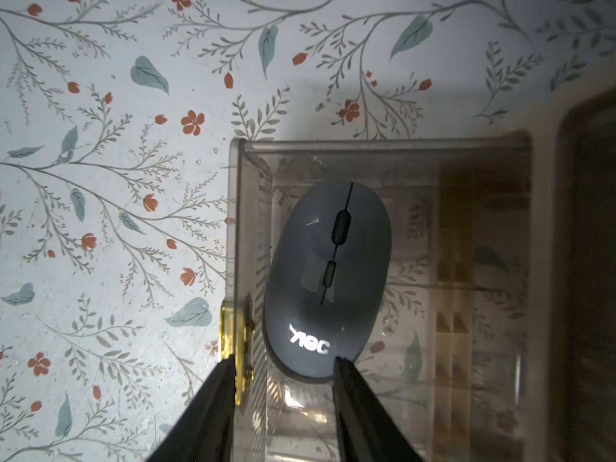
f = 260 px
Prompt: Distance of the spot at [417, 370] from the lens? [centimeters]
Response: Estimated at 17.7 centimeters.

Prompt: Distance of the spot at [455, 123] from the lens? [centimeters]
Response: Estimated at 17.4 centimeters.

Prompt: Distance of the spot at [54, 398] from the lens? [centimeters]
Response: Estimated at 17.6 centimeters.

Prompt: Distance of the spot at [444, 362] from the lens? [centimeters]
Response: Estimated at 17.7 centimeters.

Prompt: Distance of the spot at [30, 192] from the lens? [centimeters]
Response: Estimated at 17.2 centimeters.

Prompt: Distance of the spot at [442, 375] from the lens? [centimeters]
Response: Estimated at 17.7 centimeters.

